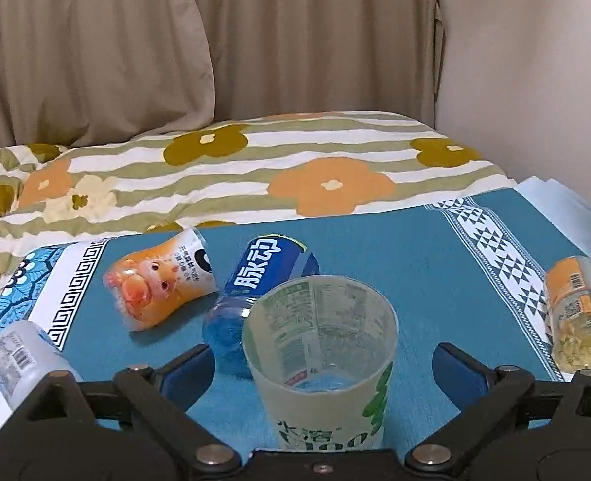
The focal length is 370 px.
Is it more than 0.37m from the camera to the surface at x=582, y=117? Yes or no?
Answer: yes
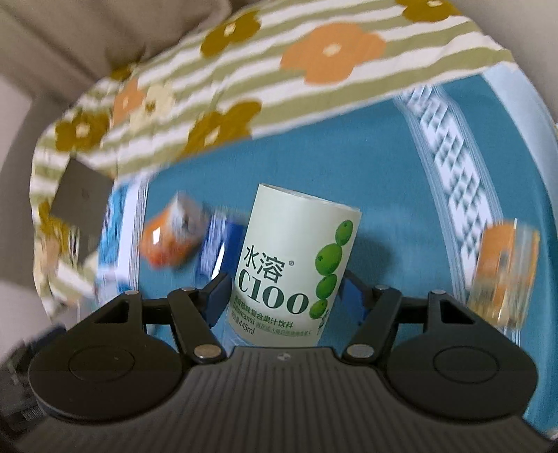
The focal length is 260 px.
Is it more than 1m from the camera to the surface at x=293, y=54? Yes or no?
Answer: no
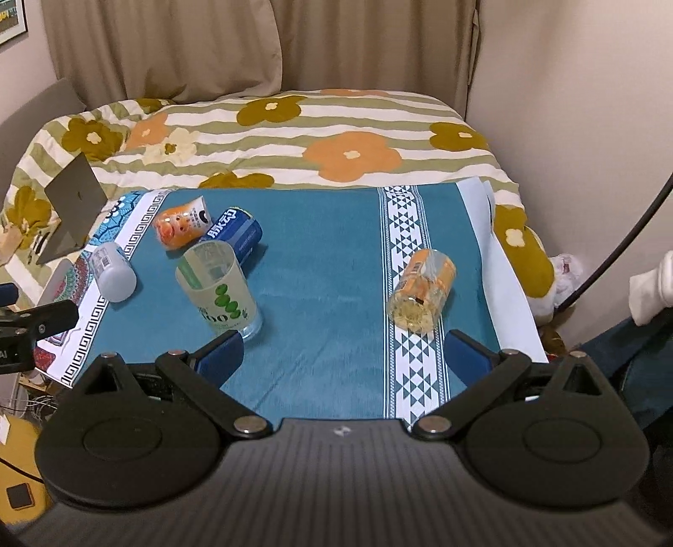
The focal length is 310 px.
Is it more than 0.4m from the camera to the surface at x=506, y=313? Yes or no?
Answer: no
